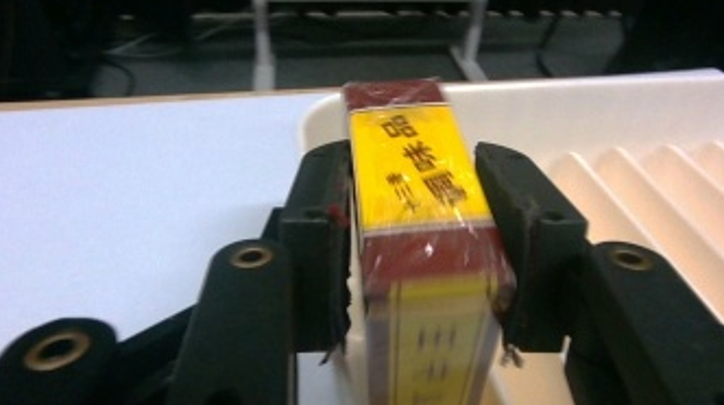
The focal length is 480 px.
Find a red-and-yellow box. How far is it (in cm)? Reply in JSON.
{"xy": [419, 234], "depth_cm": 7.0}
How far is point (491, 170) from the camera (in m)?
0.083
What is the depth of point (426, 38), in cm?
205.6
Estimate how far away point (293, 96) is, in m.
0.355
